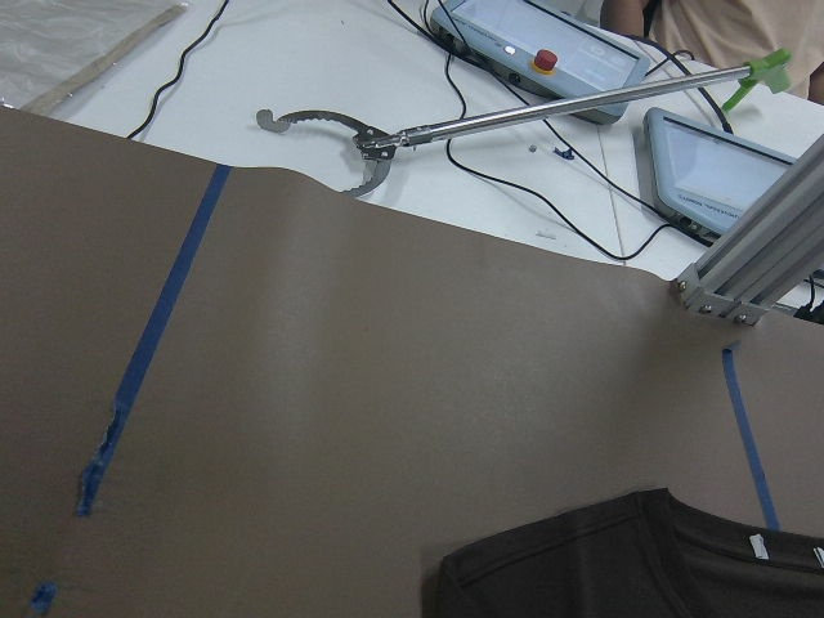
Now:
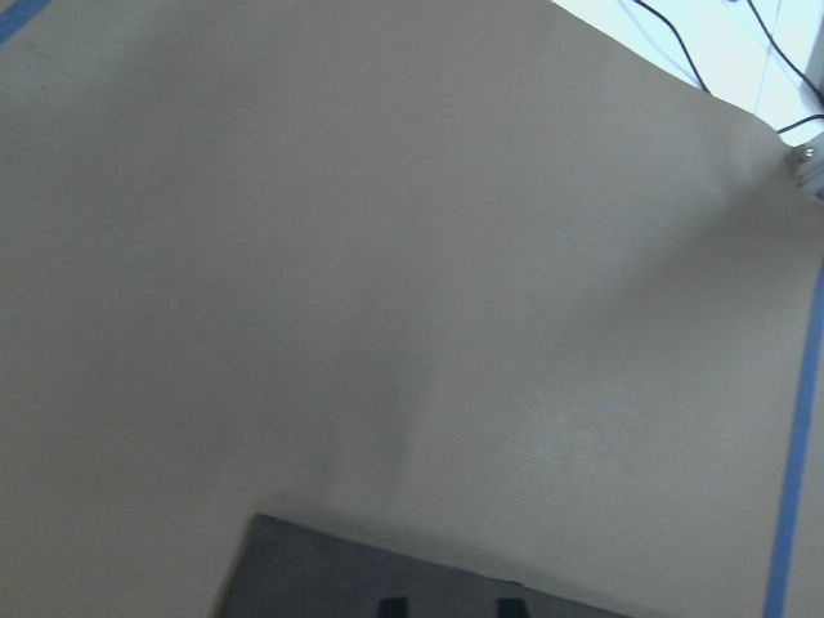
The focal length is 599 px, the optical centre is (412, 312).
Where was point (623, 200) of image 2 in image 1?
[582, 361]
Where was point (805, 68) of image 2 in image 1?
[639, 193]
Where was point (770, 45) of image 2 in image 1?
[609, 184]
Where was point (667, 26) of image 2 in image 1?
[537, 197]
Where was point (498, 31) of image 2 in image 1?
[453, 267]
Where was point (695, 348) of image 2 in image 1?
[671, 452]
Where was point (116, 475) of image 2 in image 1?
out of view
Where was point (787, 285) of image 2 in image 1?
[707, 382]
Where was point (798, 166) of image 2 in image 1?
[680, 295]
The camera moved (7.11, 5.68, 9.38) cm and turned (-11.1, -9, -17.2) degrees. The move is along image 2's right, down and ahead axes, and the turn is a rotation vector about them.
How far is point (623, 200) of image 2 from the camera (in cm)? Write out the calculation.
In image 1: (582, 361)
Lens distortion: small
With the camera's turn undone = (582, 361) rotated by (11.1, 9, 17.2) degrees = (681, 311)
Disparity in y = 311 - 200 = 111 px
Pixels from centre = 311 - 312 = -1 px
Depth = (focal length × move down - pixels from centre × move ahead) / disparity = (599 × 5.68 - (-1) × 9.38) / 111 = (3402.32 - (-9.38)) / 111 = 3411.7 / 111 = 30.7 cm
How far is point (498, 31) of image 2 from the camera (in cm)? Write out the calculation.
In image 1: (453, 267)
Lens distortion: small
With the camera's turn undone = (453, 267) rotated by (11.1, 9, 17.2) degrees = (581, 176)
Disparity in y = 176 - 31 = 145 px
Pixels from centre = 176 - 312 = -136 px
Depth = (focal length × move down - pixels from centre × move ahead) / disparity = (599 × 5.68 - (-136) × 9.38) / 145 = (3402.32 - (-1275.68)) / 145 = 4678 / 145 = 32.3 cm
